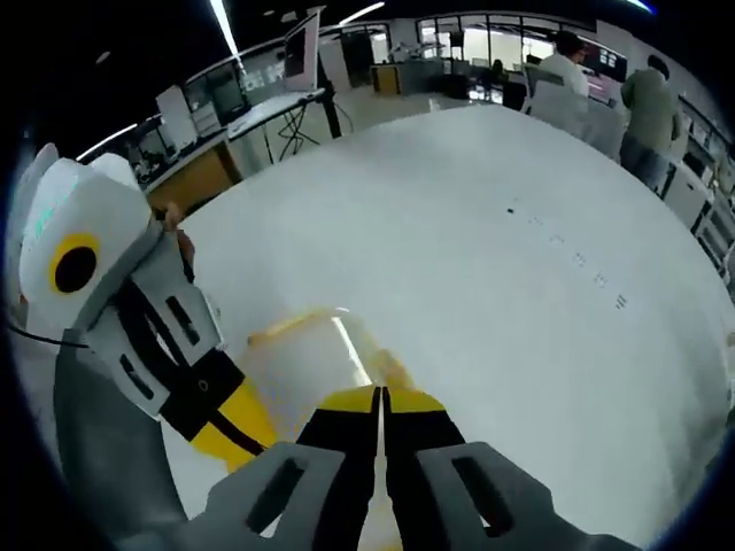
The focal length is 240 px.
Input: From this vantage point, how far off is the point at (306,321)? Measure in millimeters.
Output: 254 millimeters
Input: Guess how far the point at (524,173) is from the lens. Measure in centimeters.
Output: 37.4 centimeters
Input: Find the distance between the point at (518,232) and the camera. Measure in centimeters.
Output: 28.6 centimeters
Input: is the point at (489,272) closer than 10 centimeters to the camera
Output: no
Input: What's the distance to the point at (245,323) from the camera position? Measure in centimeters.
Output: 26.5 centimeters
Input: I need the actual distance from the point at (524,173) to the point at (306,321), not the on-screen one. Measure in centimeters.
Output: 45.6 centimeters
